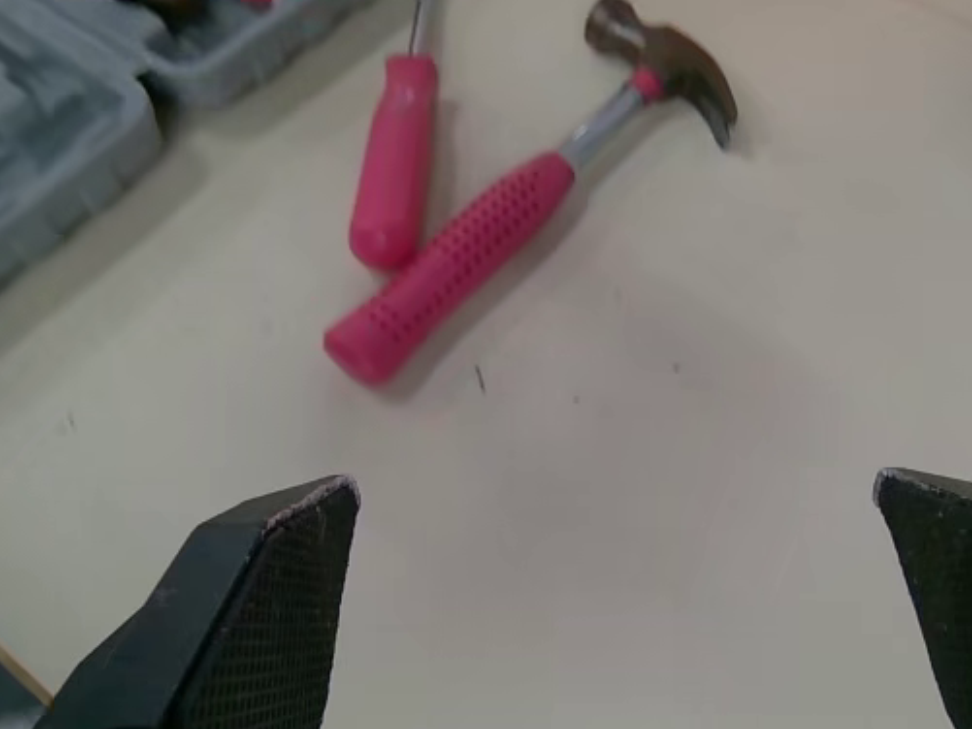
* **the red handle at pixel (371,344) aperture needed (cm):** 2
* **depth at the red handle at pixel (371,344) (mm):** 218
